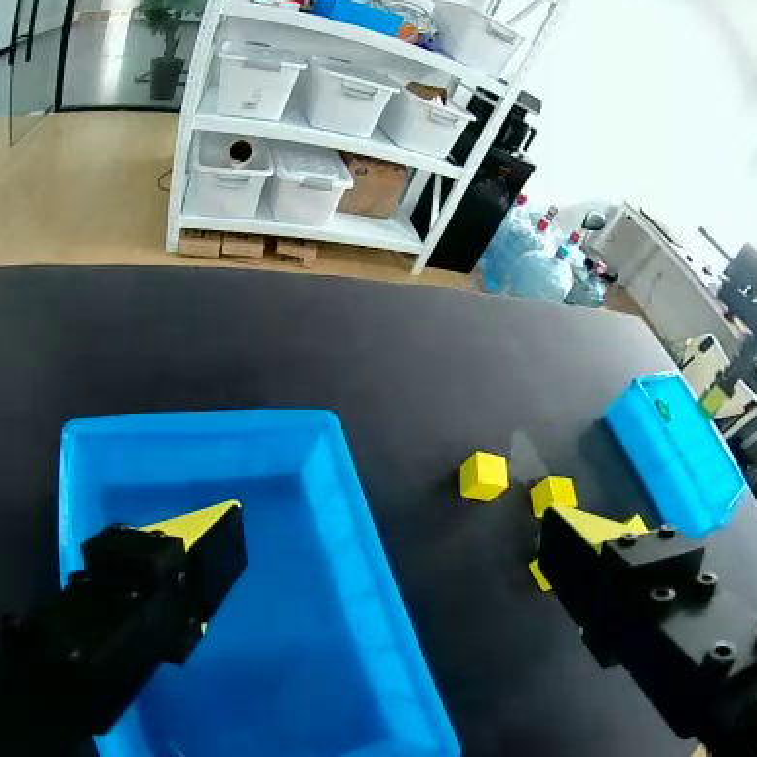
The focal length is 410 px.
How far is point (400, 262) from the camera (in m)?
1.907
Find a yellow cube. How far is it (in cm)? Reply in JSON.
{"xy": [482, 477], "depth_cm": 31.9}
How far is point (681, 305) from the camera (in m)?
2.558
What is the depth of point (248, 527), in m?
0.247
